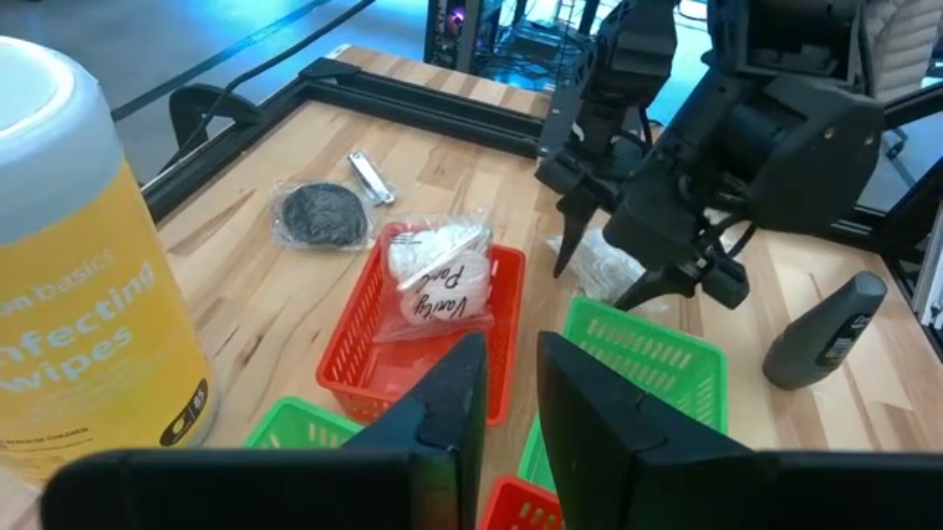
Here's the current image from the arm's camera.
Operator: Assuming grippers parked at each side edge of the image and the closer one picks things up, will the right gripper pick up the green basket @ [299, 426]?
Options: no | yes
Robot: no
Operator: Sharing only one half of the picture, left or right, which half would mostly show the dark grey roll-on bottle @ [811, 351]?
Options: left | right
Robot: right
